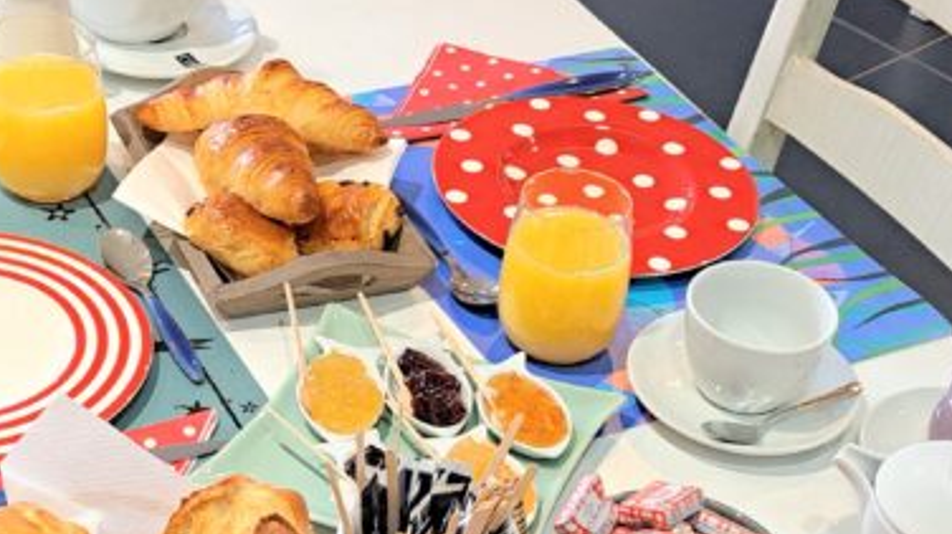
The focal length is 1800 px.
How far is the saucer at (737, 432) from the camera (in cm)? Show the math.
Opposite edges: (623, 361), (856, 413)
Actual size: about 14.0 cm
Size in the image = sqrt((856 - 623)^2 + (413 - 361)^2) = 239 px
Depth = focal length * actual size / size in the image = 1800 * 14.0 / 239 = 105.4 cm
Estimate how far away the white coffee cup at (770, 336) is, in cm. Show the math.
Opposite edges: (682, 323), (839, 323)
Actual size: about 9.0 cm
Size in the image = 839 - 682 = 157 px
Depth = focal length * actual size / size in the image = 1800 * 9.0 / 157 = 103.2 cm
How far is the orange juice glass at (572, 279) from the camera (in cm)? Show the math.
Opposite edges: (581, 168), (553, 365)
Actual size: about 11.6 cm
Size in the image = sqrt((581 - 553)^2 + (365 - 168)^2) = 199 px
Depth = focal length * actual size / size in the image = 1800 * 11.6 / 199 = 104.9 cm
